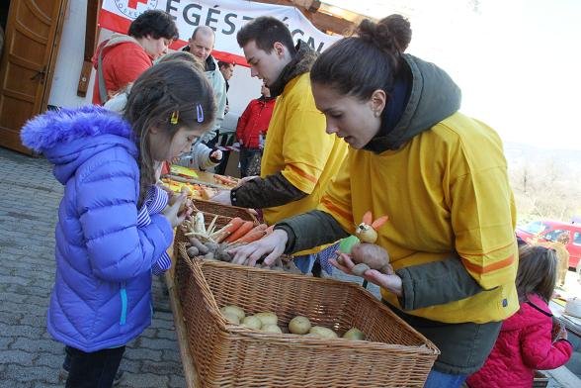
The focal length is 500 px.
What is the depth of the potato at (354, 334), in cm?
166.2
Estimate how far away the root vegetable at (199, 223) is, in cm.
227.3
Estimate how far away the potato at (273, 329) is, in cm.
161.0
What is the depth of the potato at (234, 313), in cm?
165.8
